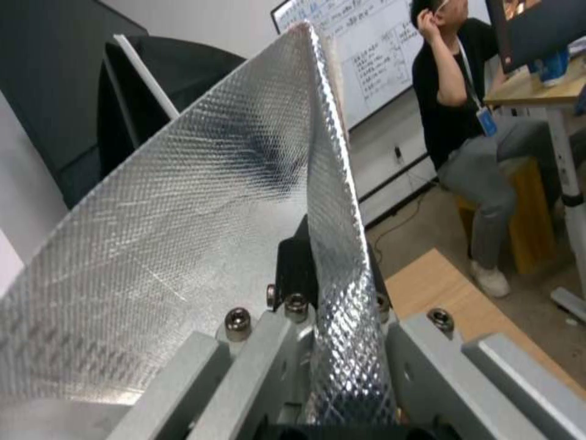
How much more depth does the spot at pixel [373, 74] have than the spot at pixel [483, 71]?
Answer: About 0.83 m.
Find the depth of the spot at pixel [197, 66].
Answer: About 1.06 m.
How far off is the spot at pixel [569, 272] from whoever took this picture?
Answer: About 1.39 m.
